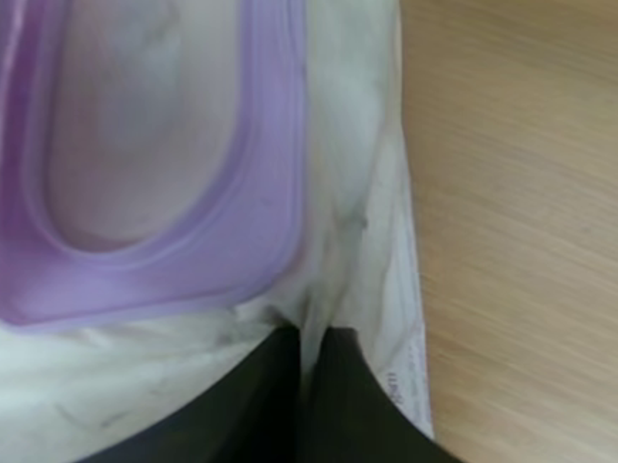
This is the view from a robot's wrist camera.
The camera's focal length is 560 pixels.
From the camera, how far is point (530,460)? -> 13.4 cm
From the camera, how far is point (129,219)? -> 20.3 cm
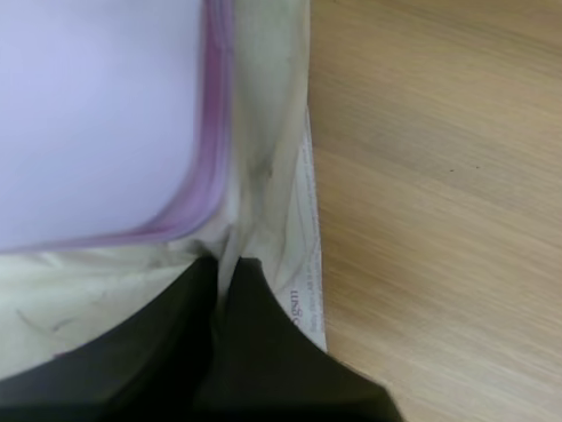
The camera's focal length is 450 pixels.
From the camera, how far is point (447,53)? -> 18.1 cm
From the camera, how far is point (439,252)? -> 15.3 cm
